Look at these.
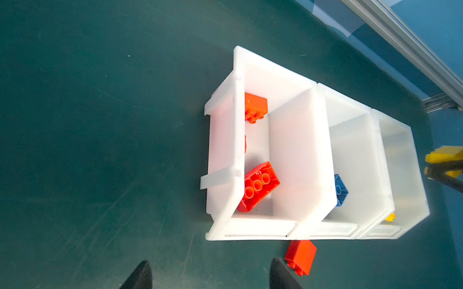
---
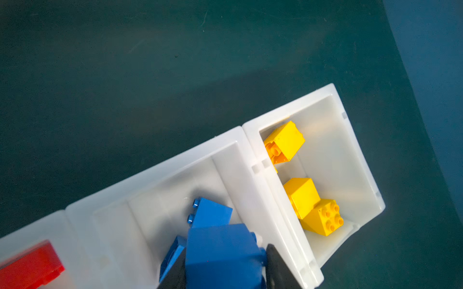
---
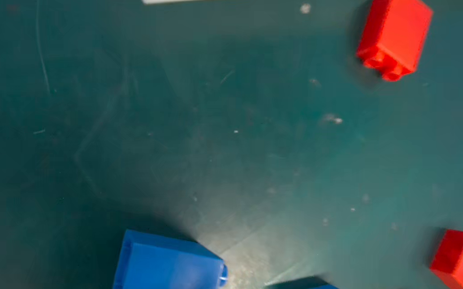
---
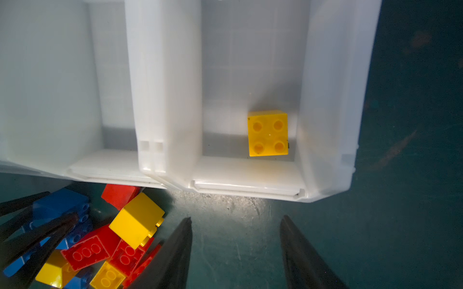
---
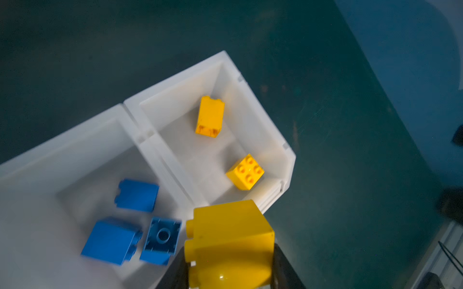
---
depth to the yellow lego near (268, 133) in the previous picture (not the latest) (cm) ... 13.1
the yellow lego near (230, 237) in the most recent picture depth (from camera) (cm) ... 7.6
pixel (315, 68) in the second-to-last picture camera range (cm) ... 12.4
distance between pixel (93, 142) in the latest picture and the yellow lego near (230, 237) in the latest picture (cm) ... 14.9
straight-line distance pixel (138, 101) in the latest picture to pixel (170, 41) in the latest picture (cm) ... 15.5
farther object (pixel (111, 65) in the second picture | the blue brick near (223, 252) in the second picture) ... pixel (111, 65) in the second picture
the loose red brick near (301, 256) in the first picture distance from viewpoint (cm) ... 26.4
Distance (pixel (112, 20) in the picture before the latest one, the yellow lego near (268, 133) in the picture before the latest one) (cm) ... 18.9
